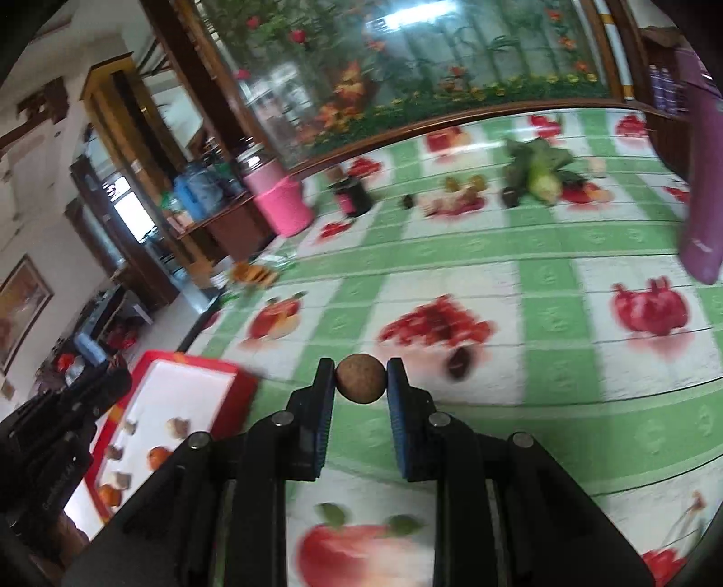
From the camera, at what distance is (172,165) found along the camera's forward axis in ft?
5.326

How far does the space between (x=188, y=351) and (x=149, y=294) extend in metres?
3.822

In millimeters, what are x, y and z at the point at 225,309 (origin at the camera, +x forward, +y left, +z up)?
(412, 214, -19)

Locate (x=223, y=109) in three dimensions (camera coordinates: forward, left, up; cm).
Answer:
(121.4, 79.8, 111.4)

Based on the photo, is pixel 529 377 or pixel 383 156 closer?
pixel 529 377

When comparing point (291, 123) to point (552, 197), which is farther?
point (291, 123)

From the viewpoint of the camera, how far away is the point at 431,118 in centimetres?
99.7

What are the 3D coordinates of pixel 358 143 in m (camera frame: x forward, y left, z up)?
(1.119, 0.002, 0.695)

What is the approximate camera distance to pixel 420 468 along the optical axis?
0.202 feet

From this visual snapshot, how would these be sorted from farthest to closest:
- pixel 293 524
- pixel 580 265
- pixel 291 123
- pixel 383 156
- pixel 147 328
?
pixel 147 328, pixel 291 123, pixel 383 156, pixel 580 265, pixel 293 524

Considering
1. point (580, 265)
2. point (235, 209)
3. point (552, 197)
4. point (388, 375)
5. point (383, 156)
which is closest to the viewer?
point (388, 375)

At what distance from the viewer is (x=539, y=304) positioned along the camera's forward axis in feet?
0.610

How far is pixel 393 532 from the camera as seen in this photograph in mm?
115

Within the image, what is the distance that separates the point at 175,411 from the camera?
0.260m

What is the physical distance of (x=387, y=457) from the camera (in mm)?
156

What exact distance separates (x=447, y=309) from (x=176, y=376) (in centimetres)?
34.5

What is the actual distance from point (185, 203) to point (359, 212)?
1.630m

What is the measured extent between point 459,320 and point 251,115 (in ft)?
4.969

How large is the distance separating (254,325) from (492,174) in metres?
0.415

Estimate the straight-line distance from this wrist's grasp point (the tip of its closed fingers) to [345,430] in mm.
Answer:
80

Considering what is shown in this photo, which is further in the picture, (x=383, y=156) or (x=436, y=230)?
(x=383, y=156)

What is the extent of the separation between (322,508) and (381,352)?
0.130 meters

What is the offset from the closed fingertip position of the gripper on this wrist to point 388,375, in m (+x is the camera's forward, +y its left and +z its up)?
(-0.015, -0.012, 0.004)

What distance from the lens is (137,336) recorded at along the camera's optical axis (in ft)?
9.765

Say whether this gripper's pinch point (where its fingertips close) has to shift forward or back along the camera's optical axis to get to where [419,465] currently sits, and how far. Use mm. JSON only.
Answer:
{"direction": "back", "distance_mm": 67}

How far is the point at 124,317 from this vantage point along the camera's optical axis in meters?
3.054

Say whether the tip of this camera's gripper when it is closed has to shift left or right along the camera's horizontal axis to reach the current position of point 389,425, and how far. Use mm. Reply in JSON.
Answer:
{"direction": "right", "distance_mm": 20}
